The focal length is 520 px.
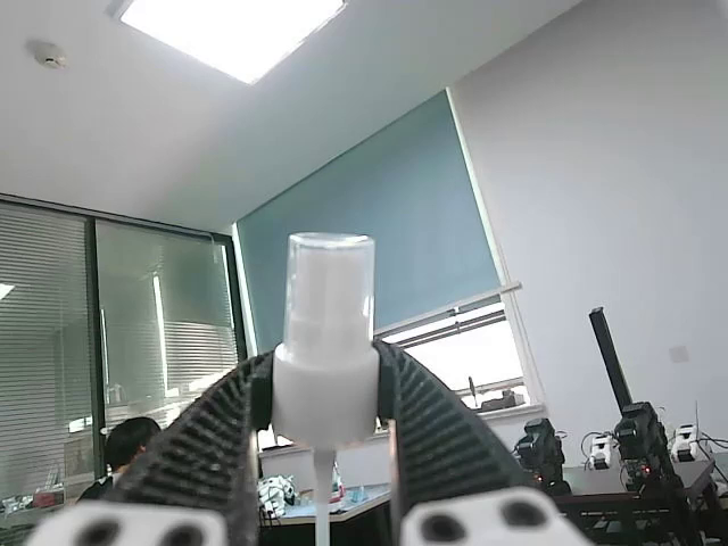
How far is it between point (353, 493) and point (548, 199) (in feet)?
5.012

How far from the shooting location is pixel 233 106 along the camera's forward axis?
7.879ft

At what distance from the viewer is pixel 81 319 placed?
2784 millimetres

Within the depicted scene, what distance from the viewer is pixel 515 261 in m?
2.166

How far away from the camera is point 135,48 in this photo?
199.6 centimetres

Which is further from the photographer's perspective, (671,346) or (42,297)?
(42,297)

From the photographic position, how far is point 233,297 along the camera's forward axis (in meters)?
3.437

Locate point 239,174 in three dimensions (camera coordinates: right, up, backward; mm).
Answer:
(-665, 525, -2932)

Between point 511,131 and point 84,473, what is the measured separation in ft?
8.402

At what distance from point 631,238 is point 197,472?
2.068 meters

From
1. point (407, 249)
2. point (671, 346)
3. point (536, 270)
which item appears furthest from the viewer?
point (407, 249)

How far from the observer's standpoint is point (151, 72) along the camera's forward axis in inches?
83.65

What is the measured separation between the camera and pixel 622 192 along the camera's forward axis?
1.914 m

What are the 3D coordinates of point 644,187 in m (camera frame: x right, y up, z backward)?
(1.039, 0.288, -1.867)

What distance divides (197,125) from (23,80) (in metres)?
0.711

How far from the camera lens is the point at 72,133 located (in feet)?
7.889

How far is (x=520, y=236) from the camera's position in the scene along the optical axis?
2164 millimetres

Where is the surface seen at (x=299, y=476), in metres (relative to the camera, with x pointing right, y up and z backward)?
(-0.316, -1.169, -2.890)

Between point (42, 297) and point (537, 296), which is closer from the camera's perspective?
point (537, 296)

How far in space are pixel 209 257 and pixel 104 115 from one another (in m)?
1.288

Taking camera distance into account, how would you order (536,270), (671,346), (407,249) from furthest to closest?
1. (407,249)
2. (536,270)
3. (671,346)

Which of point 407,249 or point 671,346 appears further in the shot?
point 407,249

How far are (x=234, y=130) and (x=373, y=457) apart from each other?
5.710 ft
